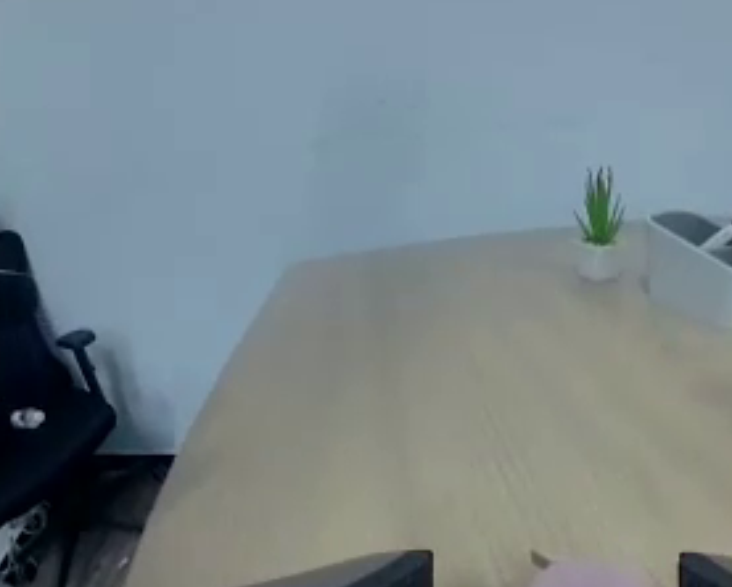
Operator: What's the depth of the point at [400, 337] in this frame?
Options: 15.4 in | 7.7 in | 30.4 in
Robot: 15.4 in
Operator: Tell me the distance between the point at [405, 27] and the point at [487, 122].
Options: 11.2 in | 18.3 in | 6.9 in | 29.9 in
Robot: 11.2 in
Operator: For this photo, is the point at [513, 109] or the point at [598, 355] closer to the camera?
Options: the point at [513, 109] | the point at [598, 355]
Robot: the point at [598, 355]
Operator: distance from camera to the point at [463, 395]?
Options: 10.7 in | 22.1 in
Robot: 10.7 in
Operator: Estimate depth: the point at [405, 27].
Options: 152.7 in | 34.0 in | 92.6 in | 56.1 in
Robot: 34.0 in
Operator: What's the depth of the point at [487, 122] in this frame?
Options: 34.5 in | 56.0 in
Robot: 34.5 in
